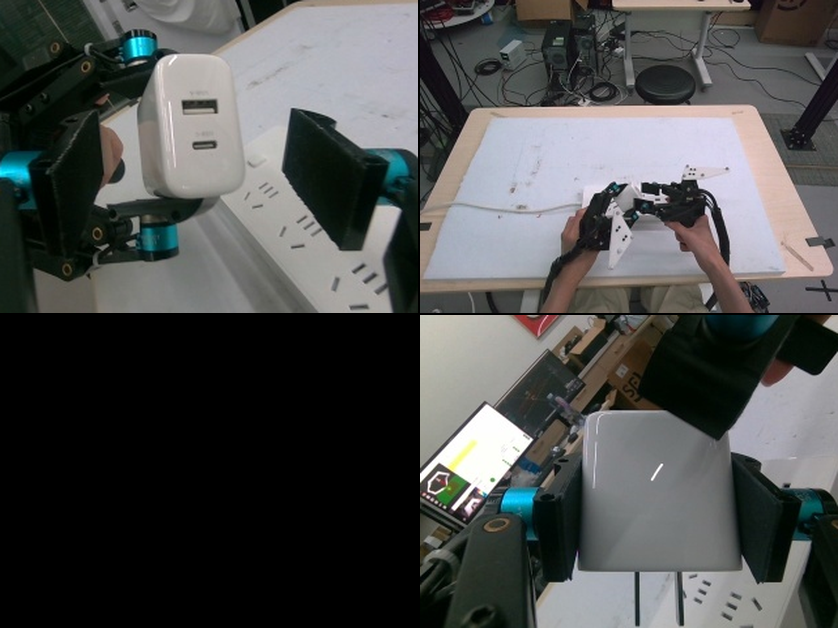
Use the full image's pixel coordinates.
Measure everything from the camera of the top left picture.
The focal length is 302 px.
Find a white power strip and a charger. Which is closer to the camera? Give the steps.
White power strip: at (292, 236), depth ≈ 18.1 cm
Charger: at (191, 132), depth ≈ 9.6 cm
Compare the depths: 9.6 < 18.1
Answer: charger
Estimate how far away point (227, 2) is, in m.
1.69
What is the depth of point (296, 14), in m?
0.56
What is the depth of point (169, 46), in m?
1.78
